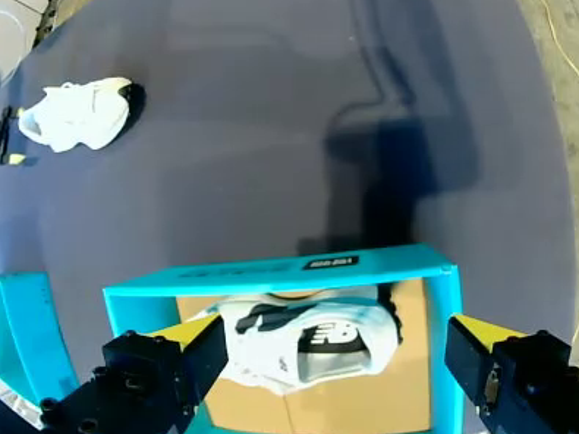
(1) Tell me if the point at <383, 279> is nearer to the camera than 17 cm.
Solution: No.
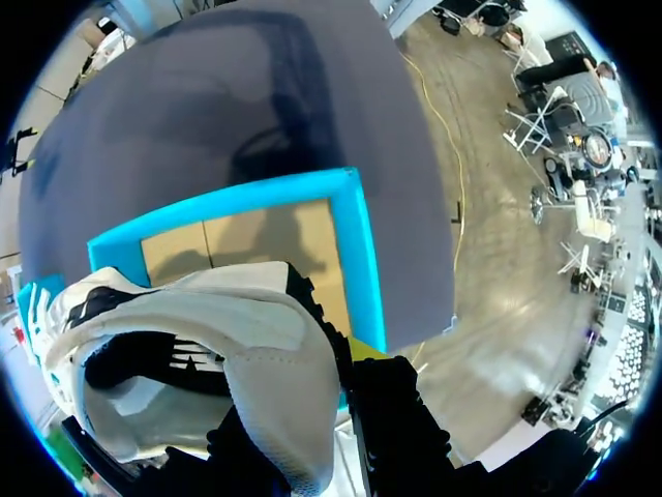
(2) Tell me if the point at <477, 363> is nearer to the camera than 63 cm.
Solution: No.
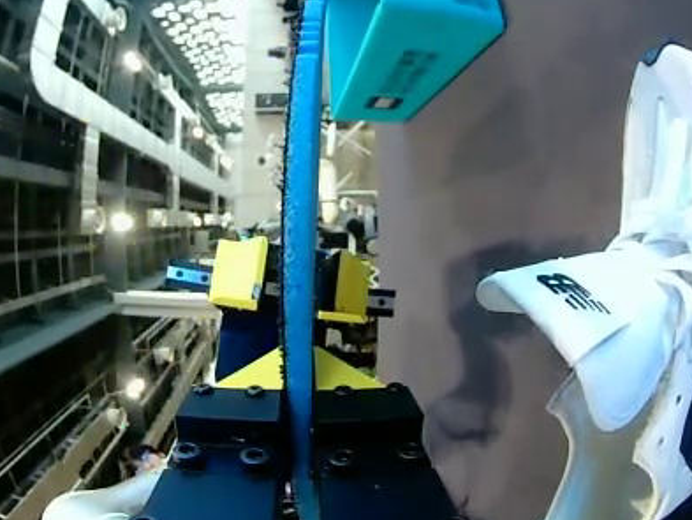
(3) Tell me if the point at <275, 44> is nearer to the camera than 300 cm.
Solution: No.
